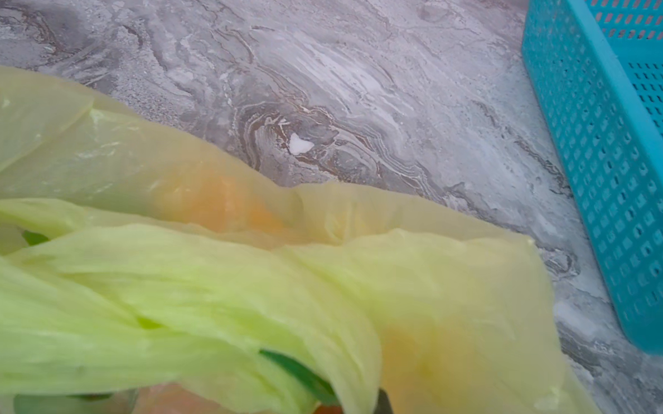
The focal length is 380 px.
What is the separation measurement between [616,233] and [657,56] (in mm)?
270

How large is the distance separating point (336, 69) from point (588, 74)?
8.07 inches

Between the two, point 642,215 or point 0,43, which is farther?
point 0,43

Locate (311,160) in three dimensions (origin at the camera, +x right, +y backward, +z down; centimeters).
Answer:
(-1.4, -29.5, -3.4)

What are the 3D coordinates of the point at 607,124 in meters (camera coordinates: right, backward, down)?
(0.171, -0.216, -0.048)

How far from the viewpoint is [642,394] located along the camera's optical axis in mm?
210

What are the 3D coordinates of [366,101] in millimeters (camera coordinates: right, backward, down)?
(33, -329, -88)

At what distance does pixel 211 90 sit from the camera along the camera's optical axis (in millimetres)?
334

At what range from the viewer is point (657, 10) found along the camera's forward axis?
33.5 centimetres

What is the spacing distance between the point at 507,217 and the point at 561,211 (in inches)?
1.73

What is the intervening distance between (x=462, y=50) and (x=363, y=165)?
0.572ft

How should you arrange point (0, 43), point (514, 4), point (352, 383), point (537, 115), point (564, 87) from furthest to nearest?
point (514, 4) > point (0, 43) > point (537, 115) > point (564, 87) > point (352, 383)

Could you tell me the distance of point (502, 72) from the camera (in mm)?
350

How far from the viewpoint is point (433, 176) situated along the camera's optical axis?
0.289 meters

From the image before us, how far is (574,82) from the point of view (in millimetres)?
250

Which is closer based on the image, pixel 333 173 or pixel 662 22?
pixel 333 173

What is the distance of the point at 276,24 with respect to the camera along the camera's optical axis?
15.02 inches

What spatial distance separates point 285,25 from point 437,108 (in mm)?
175

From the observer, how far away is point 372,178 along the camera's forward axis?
0.946ft

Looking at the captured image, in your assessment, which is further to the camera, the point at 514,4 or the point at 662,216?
the point at 514,4

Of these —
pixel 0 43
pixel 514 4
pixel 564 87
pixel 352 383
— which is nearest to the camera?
pixel 352 383

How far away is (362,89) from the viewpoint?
0.336 metres

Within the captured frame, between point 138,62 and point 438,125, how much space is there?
27.3 centimetres
